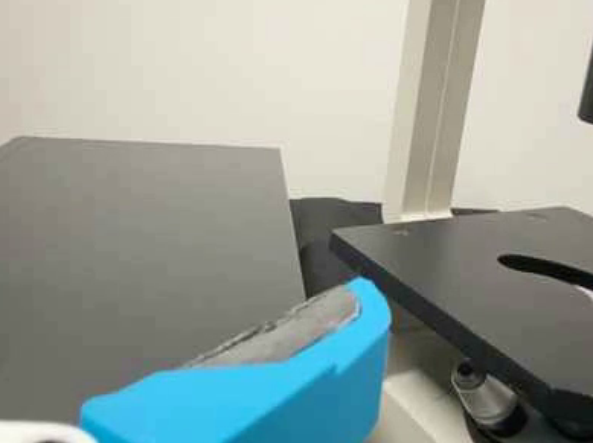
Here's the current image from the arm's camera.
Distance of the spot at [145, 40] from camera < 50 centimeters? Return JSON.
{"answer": false}
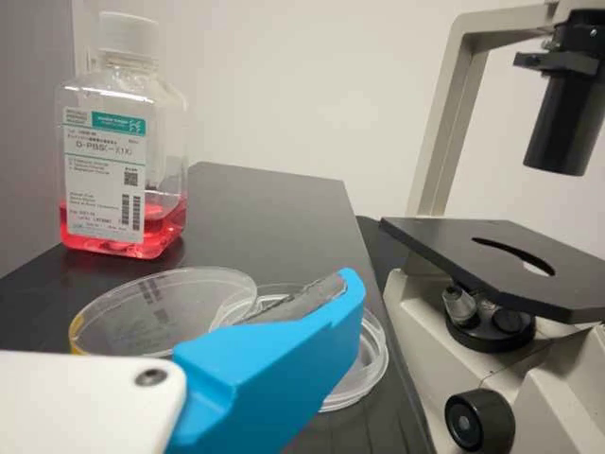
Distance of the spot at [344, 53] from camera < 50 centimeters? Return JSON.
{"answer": false}
